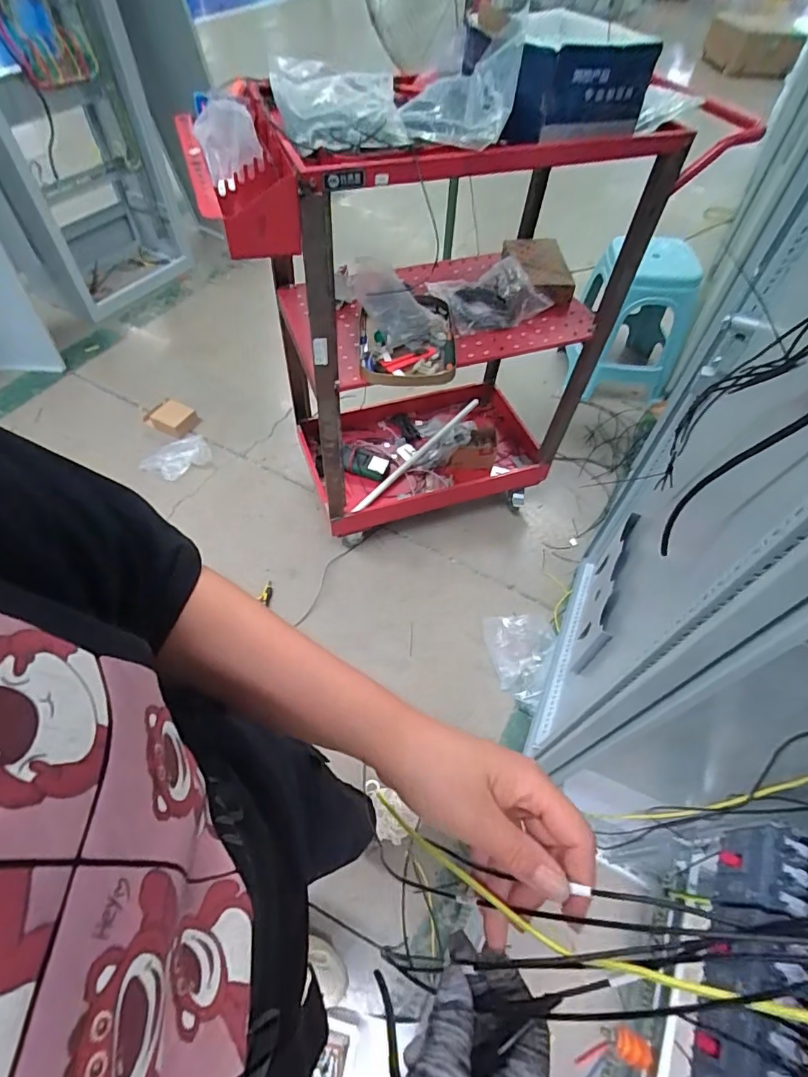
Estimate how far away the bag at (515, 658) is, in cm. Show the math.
Opposite edges: (530, 615), (530, 713)
True size ~ 25.2 cm
Size in the image = 713 - 615 = 98 px
Focal length ~ 510 px
Depth = focal length * true size / size in the image = 510 * 25.2 / 98 = 131.1 cm
